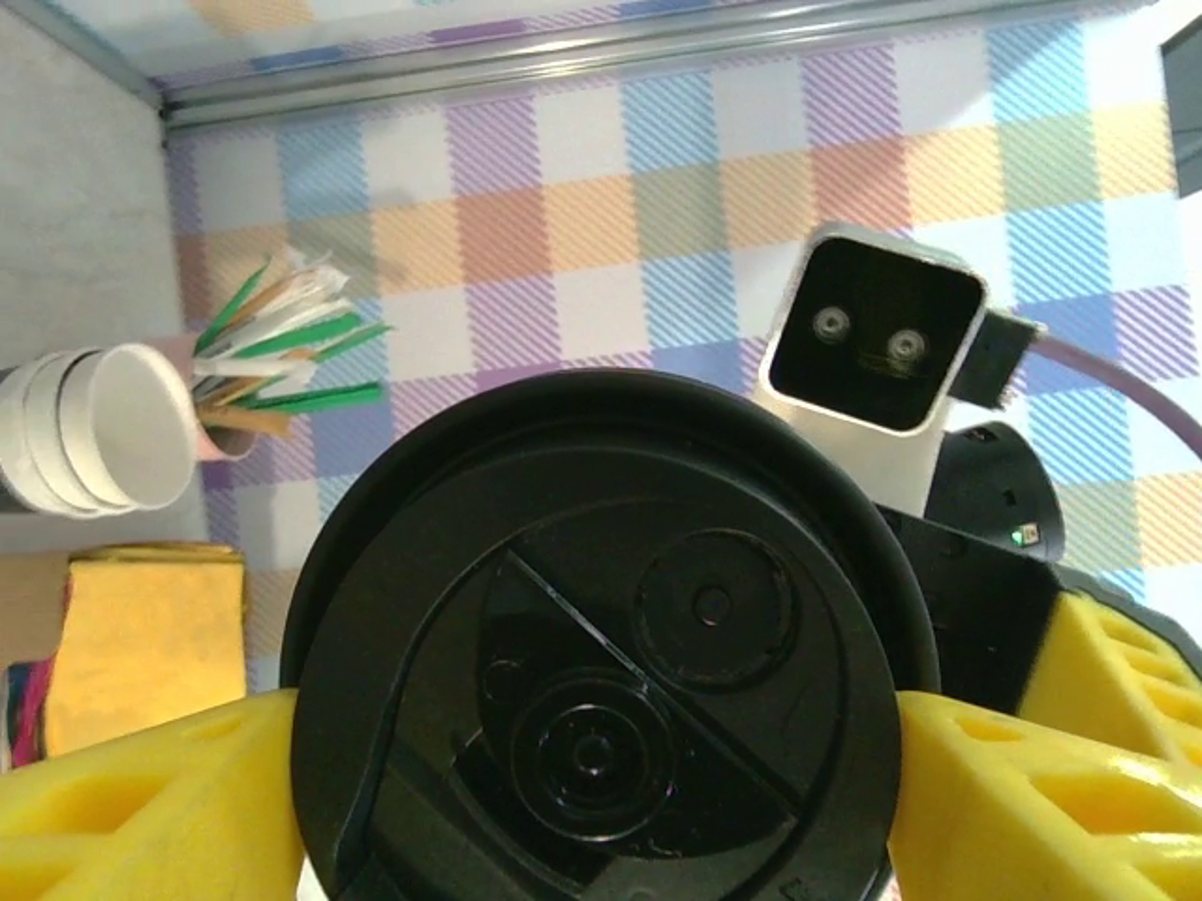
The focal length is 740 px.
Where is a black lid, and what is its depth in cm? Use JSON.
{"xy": [603, 637], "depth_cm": 8.5}
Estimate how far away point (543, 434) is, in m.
0.091
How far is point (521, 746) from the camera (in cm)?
8.3
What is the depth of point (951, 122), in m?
0.712
